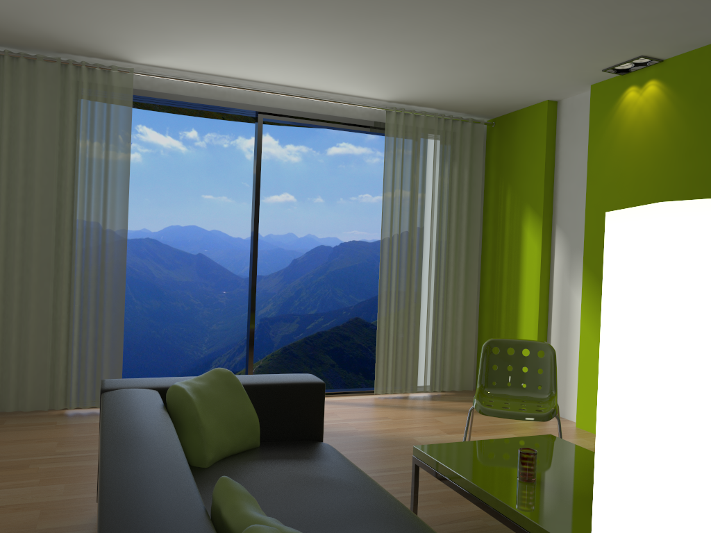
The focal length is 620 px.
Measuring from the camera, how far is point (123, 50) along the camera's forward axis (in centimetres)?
436

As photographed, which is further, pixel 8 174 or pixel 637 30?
pixel 8 174

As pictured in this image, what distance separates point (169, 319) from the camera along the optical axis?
35.8 feet

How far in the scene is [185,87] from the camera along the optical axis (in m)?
4.94

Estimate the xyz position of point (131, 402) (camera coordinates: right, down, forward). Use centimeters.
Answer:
(-86, 53, 237)

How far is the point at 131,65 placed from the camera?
185 inches

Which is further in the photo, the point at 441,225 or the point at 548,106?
the point at 441,225

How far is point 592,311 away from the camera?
4.63m

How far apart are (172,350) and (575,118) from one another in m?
8.23

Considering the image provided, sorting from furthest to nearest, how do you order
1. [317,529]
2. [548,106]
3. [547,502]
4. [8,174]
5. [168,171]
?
[168,171] > [548,106] > [8,174] > [547,502] > [317,529]

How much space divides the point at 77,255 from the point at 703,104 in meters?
4.37

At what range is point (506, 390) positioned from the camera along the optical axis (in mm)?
3838

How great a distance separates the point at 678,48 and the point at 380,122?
2476 millimetres

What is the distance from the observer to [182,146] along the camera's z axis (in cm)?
1092

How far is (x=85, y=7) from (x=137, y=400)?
8.18 feet

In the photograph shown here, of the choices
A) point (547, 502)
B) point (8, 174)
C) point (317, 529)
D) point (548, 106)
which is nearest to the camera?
point (317, 529)

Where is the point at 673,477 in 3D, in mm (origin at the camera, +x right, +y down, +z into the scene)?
(163, 108, 314)

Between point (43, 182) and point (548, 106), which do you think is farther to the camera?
point (548, 106)

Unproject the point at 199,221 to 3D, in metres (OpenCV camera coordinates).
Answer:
(-2.80, -0.81, 11.08)

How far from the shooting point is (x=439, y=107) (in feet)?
18.4

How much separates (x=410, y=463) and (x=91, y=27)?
11.2 ft

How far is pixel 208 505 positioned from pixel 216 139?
9833 mm

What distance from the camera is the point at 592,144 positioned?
4.69 meters
